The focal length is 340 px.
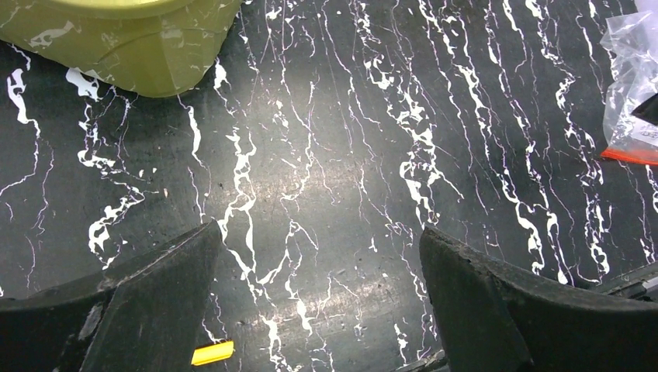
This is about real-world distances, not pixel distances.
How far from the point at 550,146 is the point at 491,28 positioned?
0.187m

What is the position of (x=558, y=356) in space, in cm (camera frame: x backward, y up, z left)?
(-6.1, -3.1, -4.3)

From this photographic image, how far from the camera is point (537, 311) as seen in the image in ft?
0.217

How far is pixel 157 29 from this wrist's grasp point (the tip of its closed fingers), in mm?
171

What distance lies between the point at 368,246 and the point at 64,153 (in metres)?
0.305

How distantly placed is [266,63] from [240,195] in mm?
150

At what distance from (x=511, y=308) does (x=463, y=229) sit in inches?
13.76

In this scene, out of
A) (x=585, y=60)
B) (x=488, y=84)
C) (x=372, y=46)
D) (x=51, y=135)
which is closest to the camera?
(x=51, y=135)

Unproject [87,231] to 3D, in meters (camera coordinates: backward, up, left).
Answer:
(-0.294, -0.037, 0.209)

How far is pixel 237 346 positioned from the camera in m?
0.311

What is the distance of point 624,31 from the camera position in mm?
550

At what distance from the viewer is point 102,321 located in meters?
0.071

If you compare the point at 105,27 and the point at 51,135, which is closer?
the point at 105,27

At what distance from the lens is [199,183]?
1.074 feet

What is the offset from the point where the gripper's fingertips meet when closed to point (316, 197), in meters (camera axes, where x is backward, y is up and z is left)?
(-0.209, 0.010, 0.004)

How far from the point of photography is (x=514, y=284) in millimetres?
80

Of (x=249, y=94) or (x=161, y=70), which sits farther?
(x=249, y=94)

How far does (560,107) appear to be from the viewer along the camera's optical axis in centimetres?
48.1

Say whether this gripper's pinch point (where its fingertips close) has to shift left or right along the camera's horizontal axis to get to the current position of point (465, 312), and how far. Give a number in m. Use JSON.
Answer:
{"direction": "right", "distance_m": 0.045}

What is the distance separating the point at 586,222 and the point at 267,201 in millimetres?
436

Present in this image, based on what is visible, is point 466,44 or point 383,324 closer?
point 383,324

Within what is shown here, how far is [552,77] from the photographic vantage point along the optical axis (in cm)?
48.8

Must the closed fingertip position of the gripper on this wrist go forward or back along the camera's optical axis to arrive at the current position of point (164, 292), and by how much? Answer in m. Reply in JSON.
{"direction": "back", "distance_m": 0.052}

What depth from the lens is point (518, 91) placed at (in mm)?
465

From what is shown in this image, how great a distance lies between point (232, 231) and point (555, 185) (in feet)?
1.402

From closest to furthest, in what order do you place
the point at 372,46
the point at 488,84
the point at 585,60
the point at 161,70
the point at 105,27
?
1. the point at 105,27
2. the point at 161,70
3. the point at 372,46
4. the point at 488,84
5. the point at 585,60

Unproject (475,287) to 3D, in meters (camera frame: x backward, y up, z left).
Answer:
(-0.093, -0.027, -0.043)
